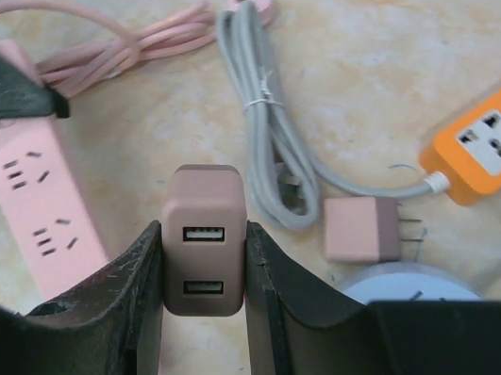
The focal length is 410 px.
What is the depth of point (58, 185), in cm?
23.3
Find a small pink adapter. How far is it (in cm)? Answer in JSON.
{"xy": [361, 228], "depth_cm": 25.4}
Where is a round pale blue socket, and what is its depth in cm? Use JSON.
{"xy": [405, 282], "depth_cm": 21.5}
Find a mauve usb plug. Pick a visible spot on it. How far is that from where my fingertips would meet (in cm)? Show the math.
Where the fingertips would meet: at (209, 227), depth: about 14.9 cm
Mauve usb plug: at (202, 241), depth: about 12.4 cm
Forward = object depth - fingertip depth = 12.4 - 14.9 = -2.5 cm
Right of the fingertips: about -0.1 cm
Down from the fingertips: about 0.1 cm
Total distance = sqrt(forward^2 + right^2 + down^2) = sqrt((-2.5)^2 + (-0.1)^2 + 0.1^2) = 2.5 cm
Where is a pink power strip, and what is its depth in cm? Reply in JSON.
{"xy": [46, 216], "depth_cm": 23.3}
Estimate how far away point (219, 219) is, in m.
0.12
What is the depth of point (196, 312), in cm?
13.1
